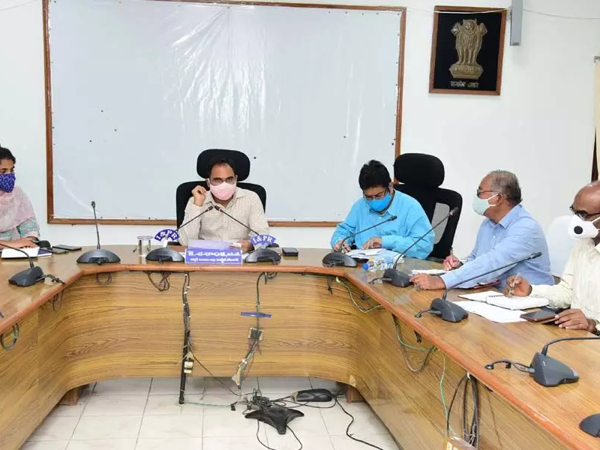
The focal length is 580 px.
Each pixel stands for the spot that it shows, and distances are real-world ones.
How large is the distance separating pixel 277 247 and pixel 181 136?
4.62ft

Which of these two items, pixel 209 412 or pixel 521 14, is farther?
pixel 521 14

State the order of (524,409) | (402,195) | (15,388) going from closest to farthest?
(524,409) → (15,388) → (402,195)

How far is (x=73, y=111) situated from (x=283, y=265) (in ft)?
7.49

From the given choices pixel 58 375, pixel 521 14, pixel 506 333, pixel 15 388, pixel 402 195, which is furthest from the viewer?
pixel 521 14

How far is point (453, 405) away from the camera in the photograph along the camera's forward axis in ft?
6.09

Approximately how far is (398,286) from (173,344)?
46.8 inches

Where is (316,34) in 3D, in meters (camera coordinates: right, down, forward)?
(0.13, -1.42, 4.36)

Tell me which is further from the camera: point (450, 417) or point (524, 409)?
point (450, 417)

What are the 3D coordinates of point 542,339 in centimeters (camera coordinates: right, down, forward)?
(72, 34, 174)

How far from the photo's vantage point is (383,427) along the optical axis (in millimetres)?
2670

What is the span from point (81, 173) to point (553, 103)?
12.2ft

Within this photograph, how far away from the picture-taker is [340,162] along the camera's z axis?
4.52 metres

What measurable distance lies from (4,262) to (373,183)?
6.14 feet

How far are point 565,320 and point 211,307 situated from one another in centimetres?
166

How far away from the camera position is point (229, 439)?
2.50 metres

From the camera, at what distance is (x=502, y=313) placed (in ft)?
6.57

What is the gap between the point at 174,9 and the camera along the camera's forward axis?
13.8 ft

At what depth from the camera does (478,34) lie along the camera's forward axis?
14.7 ft

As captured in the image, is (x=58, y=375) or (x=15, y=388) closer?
(x=15, y=388)

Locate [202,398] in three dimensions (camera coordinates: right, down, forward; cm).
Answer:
(-49, 87, 291)

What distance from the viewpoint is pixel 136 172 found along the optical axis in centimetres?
433

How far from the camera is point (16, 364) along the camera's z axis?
6.98ft
